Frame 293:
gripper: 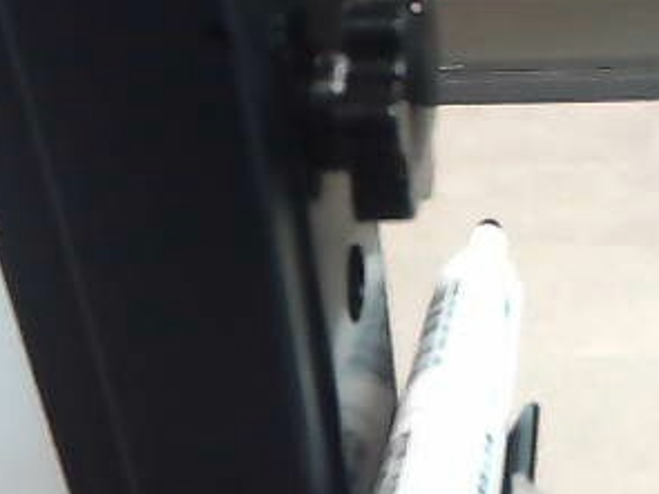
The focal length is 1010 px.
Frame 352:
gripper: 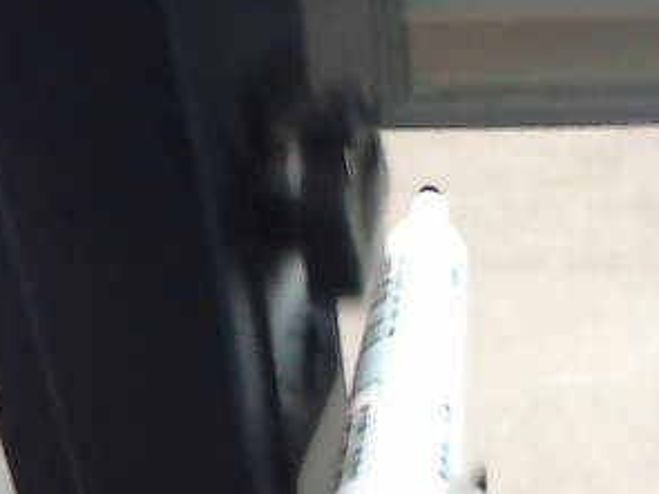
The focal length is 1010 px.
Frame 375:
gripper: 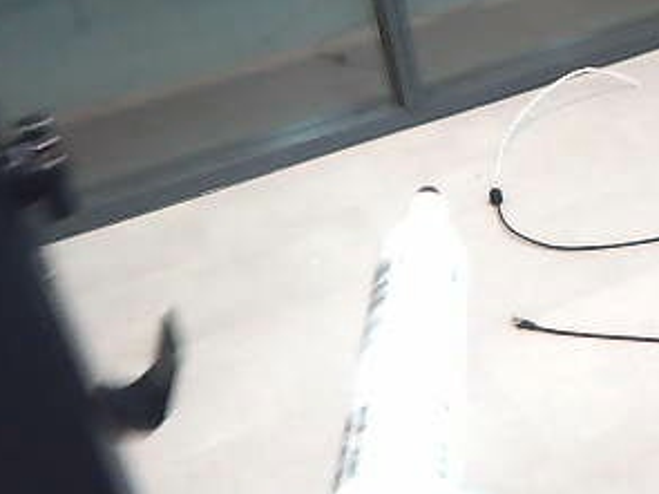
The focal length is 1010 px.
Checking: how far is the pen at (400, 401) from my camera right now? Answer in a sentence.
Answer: The range from the camera to the pen at (400, 401) is 0.130 m.
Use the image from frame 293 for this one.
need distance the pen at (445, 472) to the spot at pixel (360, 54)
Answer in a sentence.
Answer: The pen at (445, 472) and the spot at pixel (360, 54) are 0.052 m apart.
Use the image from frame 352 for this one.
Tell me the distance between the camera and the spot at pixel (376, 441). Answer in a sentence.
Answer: In camera coordinates, the spot at pixel (376, 441) has a depth of 0.124 m.
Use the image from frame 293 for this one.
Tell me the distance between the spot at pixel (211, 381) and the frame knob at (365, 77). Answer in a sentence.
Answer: The spot at pixel (211, 381) and the frame knob at (365, 77) sit about 0.034 m from each other.
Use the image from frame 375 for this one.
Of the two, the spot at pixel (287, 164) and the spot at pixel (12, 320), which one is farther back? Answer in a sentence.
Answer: Checking the spot at pixel (287, 164) against the spot at pixel (12, 320), the farther from the camera turns out to be the spot at pixel (287, 164).
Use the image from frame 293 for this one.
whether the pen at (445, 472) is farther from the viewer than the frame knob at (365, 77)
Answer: Yes
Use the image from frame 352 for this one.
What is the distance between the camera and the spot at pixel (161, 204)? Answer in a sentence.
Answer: The distance between the lens and the spot at pixel (161, 204) is 0.095 m.
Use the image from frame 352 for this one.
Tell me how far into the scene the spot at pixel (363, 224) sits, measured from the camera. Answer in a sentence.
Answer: The camera sees the spot at pixel (363, 224) at a depth of 0.107 m.
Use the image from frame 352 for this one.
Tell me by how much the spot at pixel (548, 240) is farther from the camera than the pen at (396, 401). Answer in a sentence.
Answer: The difference in camera distance, the spot at pixel (548, 240) minus the pen at (396, 401), is 1.699 m.
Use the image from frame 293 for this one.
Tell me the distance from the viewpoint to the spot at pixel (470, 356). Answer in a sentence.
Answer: The range from the camera to the spot at pixel (470, 356) is 0.141 m.
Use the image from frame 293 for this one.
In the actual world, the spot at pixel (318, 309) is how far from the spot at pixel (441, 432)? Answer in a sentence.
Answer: The distance from the spot at pixel (318, 309) to the spot at pixel (441, 432) is 0.031 m.
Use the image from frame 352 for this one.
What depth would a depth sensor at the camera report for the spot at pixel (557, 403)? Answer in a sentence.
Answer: Looking through the camera, the spot at pixel (557, 403) is about 1.445 m away.
